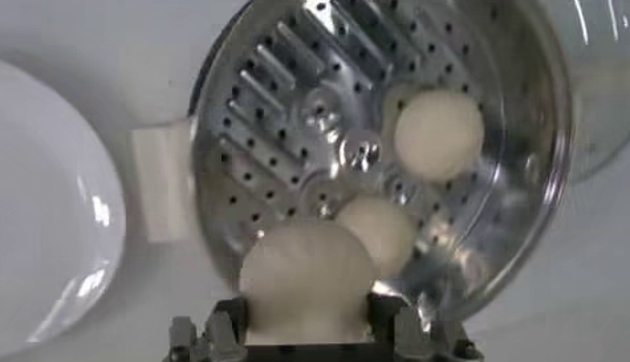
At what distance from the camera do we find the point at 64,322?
1.529 ft

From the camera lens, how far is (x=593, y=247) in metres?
0.702

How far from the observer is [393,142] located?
392mm

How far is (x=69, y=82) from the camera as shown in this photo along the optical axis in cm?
44.0

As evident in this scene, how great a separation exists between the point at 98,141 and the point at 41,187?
0.275ft

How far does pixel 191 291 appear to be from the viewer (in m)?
0.527

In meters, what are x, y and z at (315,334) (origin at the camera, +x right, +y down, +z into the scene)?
(0.000, 0.077, 0.214)

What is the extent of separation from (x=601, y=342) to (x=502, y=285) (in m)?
0.394

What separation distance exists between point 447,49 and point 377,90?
71mm

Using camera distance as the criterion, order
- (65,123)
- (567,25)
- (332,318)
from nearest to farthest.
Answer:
1. (332,318)
2. (65,123)
3. (567,25)

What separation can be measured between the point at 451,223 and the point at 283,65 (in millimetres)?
218

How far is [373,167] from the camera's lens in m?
0.392

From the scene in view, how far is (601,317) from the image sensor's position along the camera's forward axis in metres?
0.676

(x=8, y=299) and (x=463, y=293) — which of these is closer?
(x=463, y=293)

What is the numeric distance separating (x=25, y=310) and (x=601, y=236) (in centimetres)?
81.6

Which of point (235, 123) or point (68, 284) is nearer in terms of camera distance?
point (235, 123)

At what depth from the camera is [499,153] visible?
1.359ft

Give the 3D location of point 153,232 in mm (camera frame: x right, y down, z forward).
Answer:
(-115, 37, 303)

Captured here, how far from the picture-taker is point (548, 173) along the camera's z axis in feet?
1.178

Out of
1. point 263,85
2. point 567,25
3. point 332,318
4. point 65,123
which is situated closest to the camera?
point 332,318

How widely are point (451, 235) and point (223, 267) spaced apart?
0.222 m

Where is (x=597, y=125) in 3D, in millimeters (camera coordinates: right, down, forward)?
(384, -75, 612)

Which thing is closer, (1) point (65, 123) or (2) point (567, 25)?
(1) point (65, 123)
